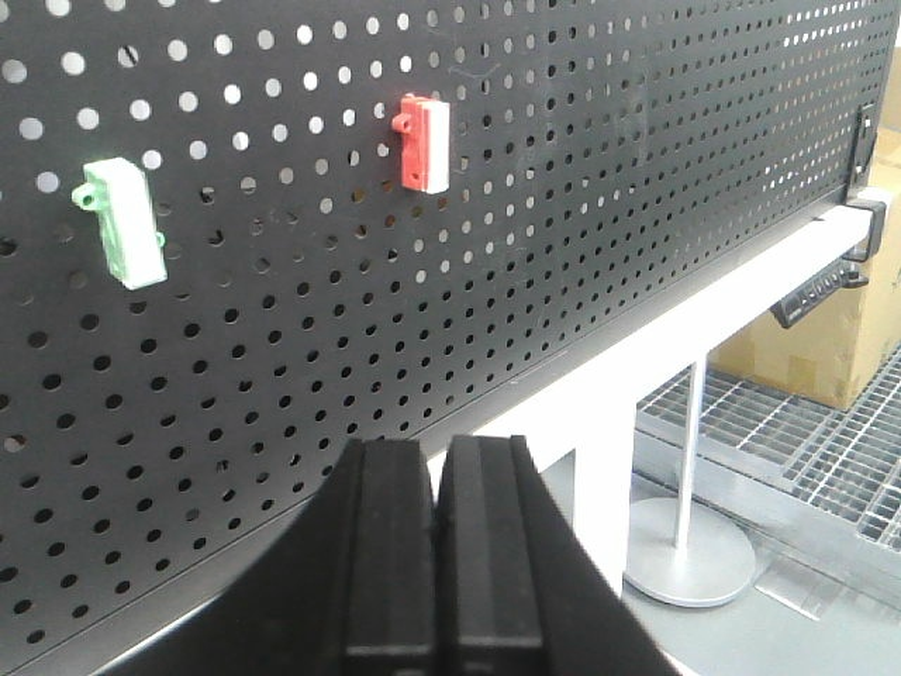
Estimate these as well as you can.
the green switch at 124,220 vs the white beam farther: white beam
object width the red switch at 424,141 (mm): 20
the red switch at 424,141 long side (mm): 38
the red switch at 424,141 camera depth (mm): 285
